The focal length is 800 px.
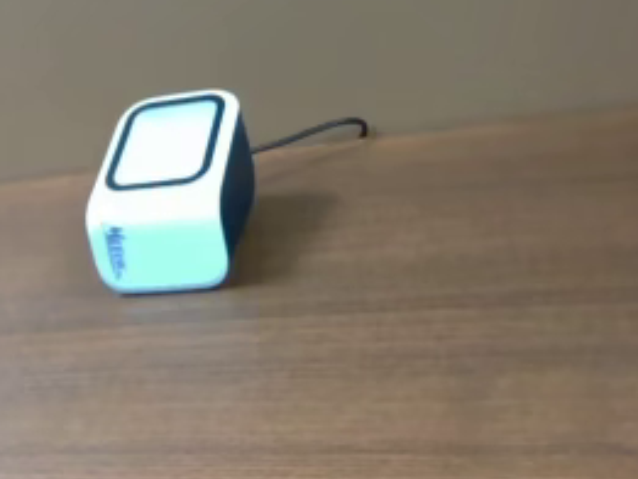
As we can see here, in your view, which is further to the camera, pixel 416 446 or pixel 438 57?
pixel 438 57

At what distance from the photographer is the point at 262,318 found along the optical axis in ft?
1.48

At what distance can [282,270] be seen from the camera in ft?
1.61

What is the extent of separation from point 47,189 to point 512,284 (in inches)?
16.72

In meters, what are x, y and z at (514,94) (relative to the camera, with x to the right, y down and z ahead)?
(0.146, -0.109, 0.592)

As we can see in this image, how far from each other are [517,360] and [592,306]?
0.176 feet

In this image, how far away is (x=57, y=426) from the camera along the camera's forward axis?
0.41 meters

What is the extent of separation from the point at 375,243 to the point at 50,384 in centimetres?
20.6

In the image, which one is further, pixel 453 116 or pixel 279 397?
pixel 453 116

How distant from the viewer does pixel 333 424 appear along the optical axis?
37.1 cm

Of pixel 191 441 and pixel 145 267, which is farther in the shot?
pixel 145 267

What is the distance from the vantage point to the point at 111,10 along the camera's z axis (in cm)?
60.9

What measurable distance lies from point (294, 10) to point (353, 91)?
77 millimetres

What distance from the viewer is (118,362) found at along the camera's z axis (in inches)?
17.49

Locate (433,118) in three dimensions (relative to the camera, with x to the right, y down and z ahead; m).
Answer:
(0.089, -0.095, 0.614)

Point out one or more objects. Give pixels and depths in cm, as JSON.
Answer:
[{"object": "scanner", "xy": [172, 191], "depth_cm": 47.2}]

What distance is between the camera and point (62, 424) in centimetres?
40.9

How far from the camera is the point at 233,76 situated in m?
0.62
